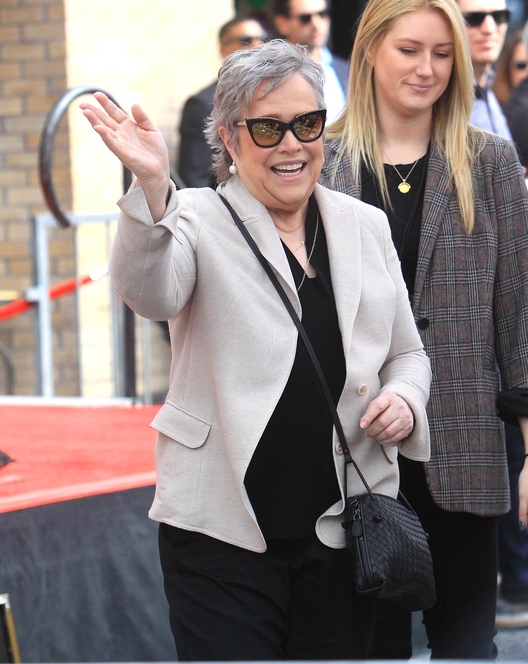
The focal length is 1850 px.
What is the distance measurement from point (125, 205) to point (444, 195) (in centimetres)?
166

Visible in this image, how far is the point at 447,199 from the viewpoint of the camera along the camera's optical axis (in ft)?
15.6

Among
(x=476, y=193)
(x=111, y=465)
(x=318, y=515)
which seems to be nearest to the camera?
(x=318, y=515)

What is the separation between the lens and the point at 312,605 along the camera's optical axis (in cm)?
385

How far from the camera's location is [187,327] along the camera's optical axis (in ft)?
12.5

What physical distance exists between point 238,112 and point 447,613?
1758 millimetres

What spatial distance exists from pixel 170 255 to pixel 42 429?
206 inches

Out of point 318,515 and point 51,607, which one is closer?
point 318,515

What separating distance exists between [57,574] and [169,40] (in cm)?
854

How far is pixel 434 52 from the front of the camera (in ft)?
15.6

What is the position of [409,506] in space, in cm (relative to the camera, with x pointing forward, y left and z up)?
(416, -33, -39)

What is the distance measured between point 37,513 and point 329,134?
5.16 feet

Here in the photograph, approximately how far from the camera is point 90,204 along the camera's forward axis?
12641 mm

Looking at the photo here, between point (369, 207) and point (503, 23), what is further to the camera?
point (503, 23)

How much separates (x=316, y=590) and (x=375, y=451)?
1.13 ft

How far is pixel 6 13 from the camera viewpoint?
12.7 metres

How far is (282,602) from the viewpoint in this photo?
149 inches

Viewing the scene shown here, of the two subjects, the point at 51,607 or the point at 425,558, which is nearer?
the point at 425,558

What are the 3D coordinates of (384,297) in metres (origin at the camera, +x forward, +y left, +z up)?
(4.05, -0.26, 0.08)

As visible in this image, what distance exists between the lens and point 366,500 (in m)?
3.78

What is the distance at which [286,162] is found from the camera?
3801 mm

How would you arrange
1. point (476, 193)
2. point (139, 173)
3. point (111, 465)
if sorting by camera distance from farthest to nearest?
point (111, 465) → point (476, 193) → point (139, 173)

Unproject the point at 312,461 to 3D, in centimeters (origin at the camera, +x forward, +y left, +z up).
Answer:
(380, -10, -27)
